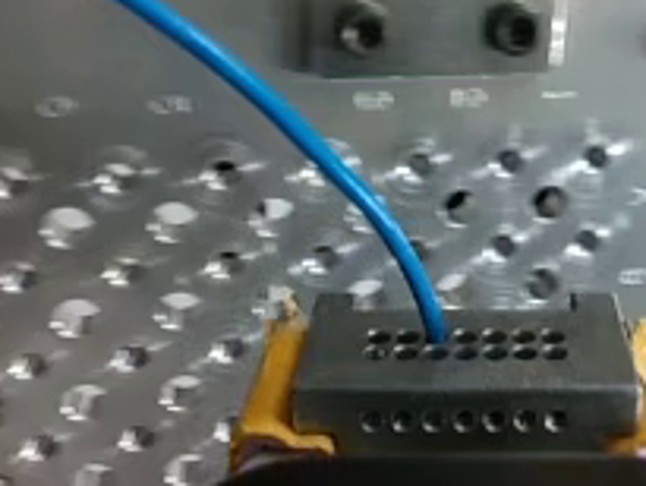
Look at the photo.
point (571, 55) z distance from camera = 0.192m
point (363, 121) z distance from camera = 0.194m
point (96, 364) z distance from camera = 0.209m
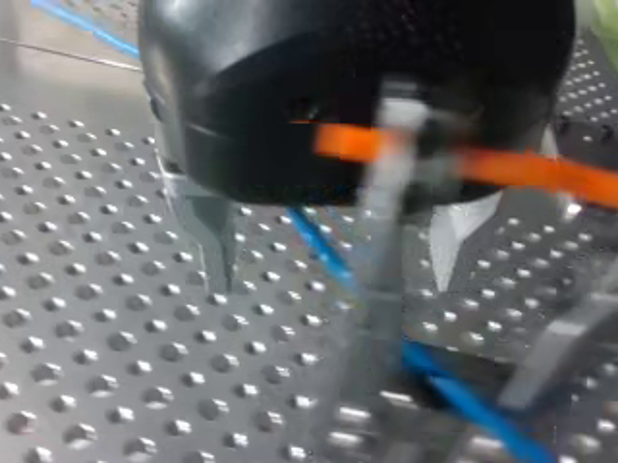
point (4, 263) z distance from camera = 0.239m
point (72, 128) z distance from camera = 0.313m
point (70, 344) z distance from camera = 0.217m
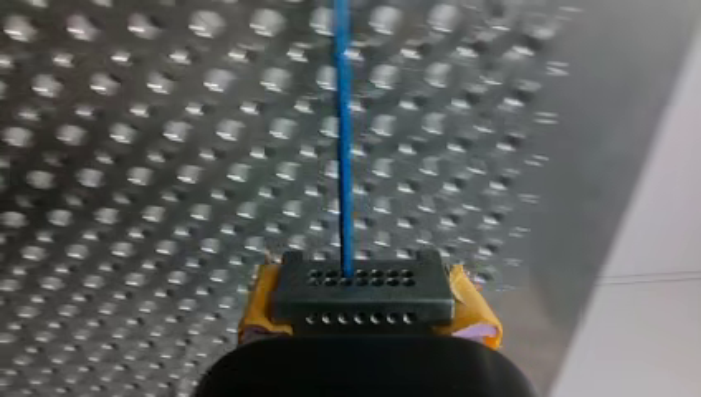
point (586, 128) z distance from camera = 0.200m
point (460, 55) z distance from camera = 0.178m
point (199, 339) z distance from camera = 0.273m
